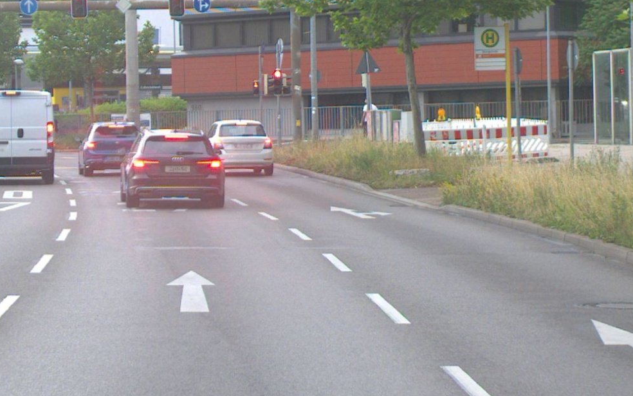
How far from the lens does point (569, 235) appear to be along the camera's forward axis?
30023 mm

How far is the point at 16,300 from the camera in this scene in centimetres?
1974

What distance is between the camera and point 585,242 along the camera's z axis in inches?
1133

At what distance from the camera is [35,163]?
170 ft

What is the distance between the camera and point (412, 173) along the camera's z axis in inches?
1934

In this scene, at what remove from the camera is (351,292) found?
21048 millimetres

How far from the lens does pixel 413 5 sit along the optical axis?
48936 mm

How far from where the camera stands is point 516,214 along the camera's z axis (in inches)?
1378

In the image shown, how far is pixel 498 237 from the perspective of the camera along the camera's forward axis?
102 feet
